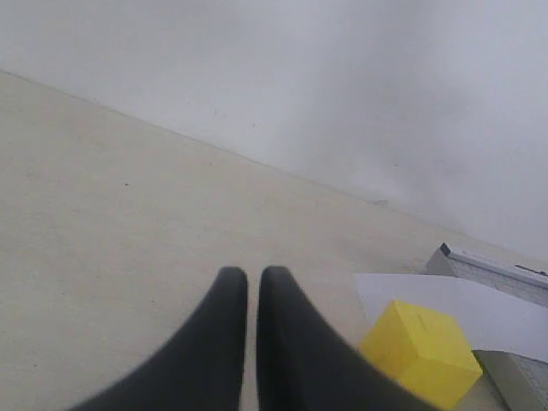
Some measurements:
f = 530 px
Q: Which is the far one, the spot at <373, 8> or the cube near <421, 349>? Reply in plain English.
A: Depth comparison of the spot at <373, 8> and the cube near <421, 349>: the farther is the spot at <373, 8>.
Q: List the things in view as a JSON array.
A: ["yellow block", "white sheet", "grey metallic object", "dark gripper fingers", "pale surface", "white wall"]
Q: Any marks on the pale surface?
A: Yes, it has a few small dark specks.
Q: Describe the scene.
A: Two dark gripper fingers point over a mostly empty, pale beige surface with a whitish wall behind it. At the right, a yellow block sits by a white sheet, which lies partly over a grey, metallic-looking object.
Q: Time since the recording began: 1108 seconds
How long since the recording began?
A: It has been 1108 seconds since the recording began.
